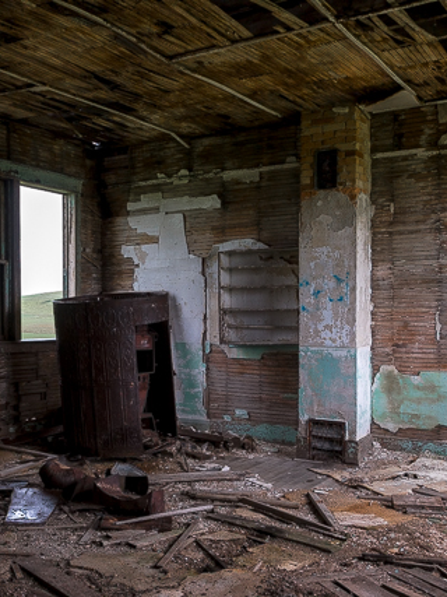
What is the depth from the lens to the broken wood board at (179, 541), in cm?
379.1
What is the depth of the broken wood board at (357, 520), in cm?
423.4
